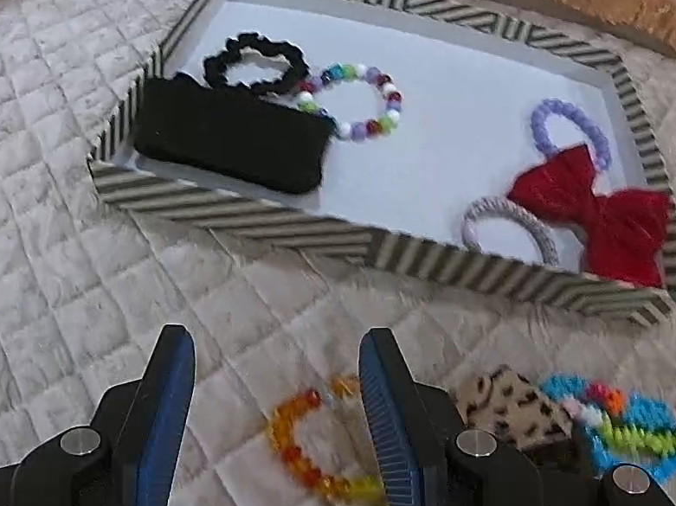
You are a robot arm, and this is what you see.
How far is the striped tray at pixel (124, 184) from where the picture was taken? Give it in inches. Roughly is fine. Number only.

10

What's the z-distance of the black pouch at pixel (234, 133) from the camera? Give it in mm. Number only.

284

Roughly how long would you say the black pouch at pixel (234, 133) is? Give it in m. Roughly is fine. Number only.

0.11

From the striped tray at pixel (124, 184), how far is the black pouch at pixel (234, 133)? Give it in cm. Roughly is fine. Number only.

7

